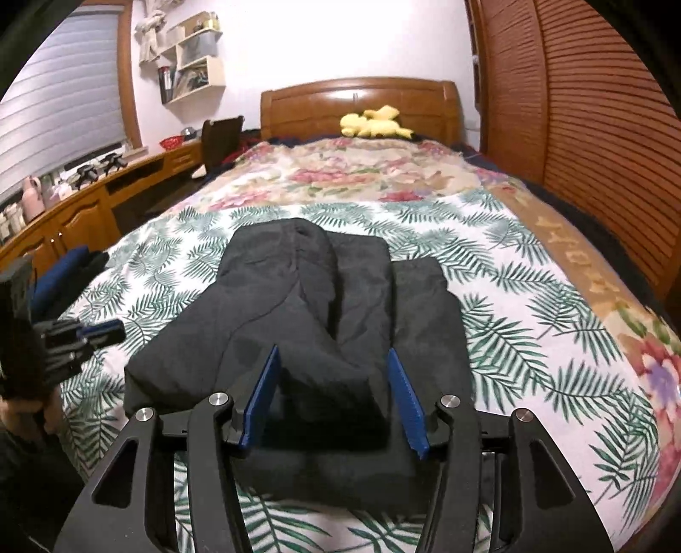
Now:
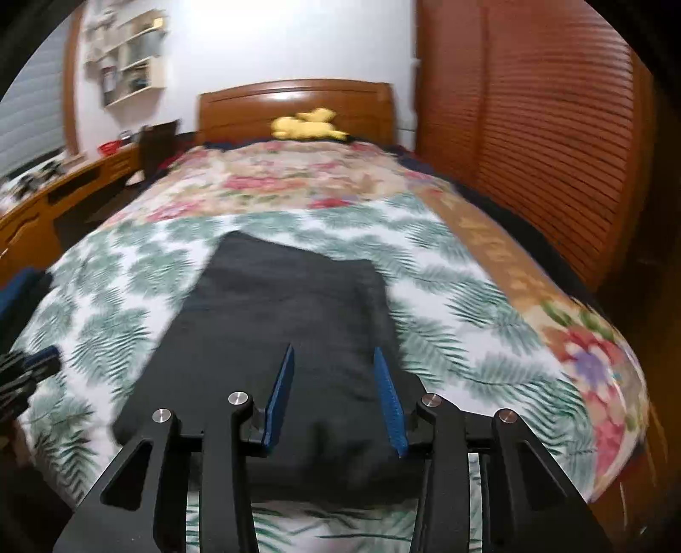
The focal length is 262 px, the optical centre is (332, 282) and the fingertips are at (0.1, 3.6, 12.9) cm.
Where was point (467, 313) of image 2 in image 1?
[548, 316]
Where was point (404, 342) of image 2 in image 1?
[483, 343]
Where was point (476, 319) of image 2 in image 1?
[557, 322]
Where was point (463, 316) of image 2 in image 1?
[544, 319]
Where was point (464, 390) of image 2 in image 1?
[546, 401]
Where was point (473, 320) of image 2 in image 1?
[554, 323]
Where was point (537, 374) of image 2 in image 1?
[616, 387]
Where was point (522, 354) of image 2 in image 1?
[603, 363]
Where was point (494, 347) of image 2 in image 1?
[575, 354]
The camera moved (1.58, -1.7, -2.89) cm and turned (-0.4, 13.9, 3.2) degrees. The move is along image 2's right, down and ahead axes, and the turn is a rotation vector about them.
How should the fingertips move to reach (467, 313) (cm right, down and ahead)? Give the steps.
In image 1: (548, 316)
Lens distortion: large, but it has little effect on this depth
Corrected for the turn = (548, 316) rotated by (0.4, -13.9, -3.2) degrees = (459, 301)
Disparity in y = 301 - 313 = -12 px
Pixels from centre = 301 - 282 = 19 px
Depth = (focal length * move down - pixels from centre * move ahead) / disparity = (262 * (-1.7) - 19 * (-2.89)) / (-12) = (-445.4 - (-54.91)) / (-12) = -390.49 / (-12) = 32.5 cm
Right of the camera: about 18.5 cm
Down from the camera: about 4.3 cm
Offset = (right, down, depth) - fingertips = (18.5, 4.3, 32.5) - (0.1, 3.6, 12.9) = (18.4, 0.7, 19.6) cm
If I closed now, would that point be between the fingertips? no
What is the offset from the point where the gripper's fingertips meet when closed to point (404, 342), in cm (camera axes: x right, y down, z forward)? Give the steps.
In image 1: (483, 343)
Lens distortion: too large to triangulate
Depth: about 30.7 cm
Right of the camera: about 8.7 cm
Down from the camera: about 7.3 cm
Offset = (right, down, depth) - fingertips = (8.7, 7.3, 30.7) - (0.1, 3.6, 12.9) = (8.6, 3.7, 17.8) cm
If I closed now, would that point be between the fingertips? no
